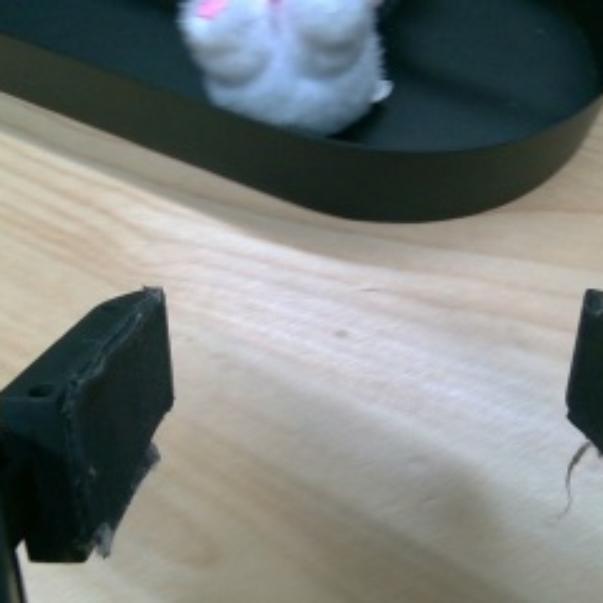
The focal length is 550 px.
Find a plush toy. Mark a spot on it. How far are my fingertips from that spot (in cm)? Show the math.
Where the fingertips would meet: at (368, 333), depth ≈ 11.2 cm
Plush toy: at (297, 64), depth ≈ 14.5 cm
Ahead = object depth - fingertip depth = 14.5 - 11.2 = 3.3 cm
Right of the fingertips ≈ -1.6 cm
Down from the fingertips ≈ -7.0 cm
Straight-line distance = √(ahead² + right² + down²) = √(3.3² + (-1.6)² + (-7.0)²) = 7.9 cm
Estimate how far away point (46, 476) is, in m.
0.06
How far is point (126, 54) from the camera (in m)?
0.20
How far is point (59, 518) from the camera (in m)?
0.07
